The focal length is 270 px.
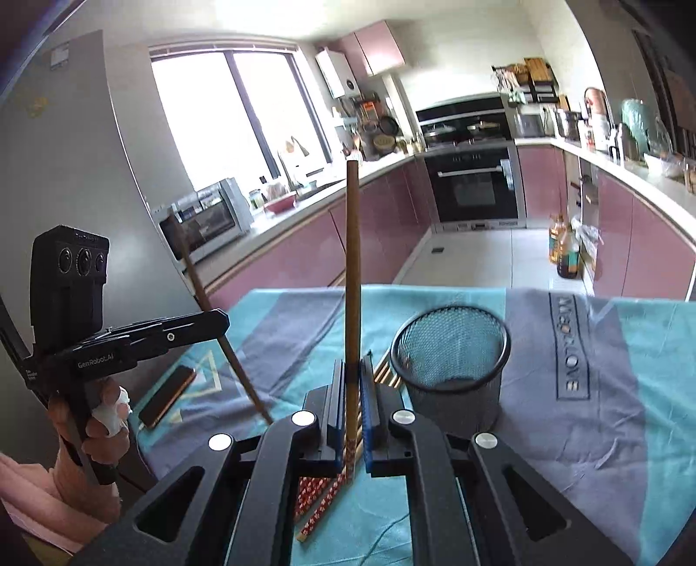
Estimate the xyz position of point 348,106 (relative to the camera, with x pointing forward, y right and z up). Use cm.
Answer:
(210.8, -1.6, 190.6)

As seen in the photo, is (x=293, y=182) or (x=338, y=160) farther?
(x=338, y=160)

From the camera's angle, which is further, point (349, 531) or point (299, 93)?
point (299, 93)

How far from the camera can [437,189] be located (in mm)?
2151

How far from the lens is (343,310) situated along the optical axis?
0.430 m

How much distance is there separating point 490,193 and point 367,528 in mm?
2394

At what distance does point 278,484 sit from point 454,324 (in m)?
0.191

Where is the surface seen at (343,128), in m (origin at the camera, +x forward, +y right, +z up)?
(2.079, -0.059, 1.580)

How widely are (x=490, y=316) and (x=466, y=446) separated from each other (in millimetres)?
141

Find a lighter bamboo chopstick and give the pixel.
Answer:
[353,270]

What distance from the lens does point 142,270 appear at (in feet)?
1.625

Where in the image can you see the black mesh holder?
(452, 348)

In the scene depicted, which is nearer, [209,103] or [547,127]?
[209,103]

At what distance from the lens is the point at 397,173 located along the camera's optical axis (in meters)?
1.854

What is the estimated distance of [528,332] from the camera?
0.838 ft

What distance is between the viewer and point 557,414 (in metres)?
0.171

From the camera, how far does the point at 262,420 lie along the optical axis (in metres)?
0.293

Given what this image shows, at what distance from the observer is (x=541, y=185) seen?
1.611 metres

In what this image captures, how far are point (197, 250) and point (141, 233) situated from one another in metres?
0.394
